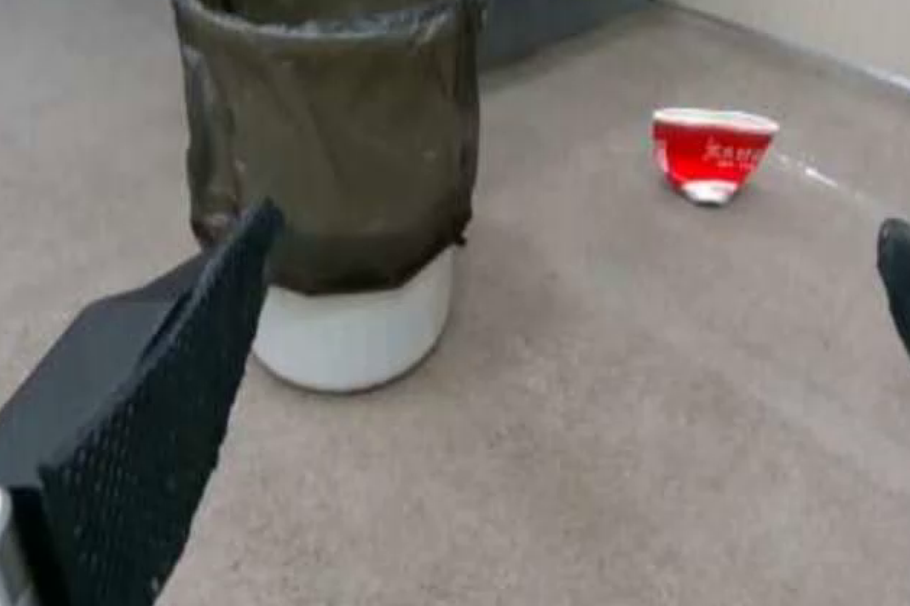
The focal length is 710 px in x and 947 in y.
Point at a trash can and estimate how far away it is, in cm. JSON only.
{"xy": [330, 45], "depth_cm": 47.9}
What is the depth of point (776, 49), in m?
1.44
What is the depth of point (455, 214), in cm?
61.8
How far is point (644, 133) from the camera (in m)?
1.09
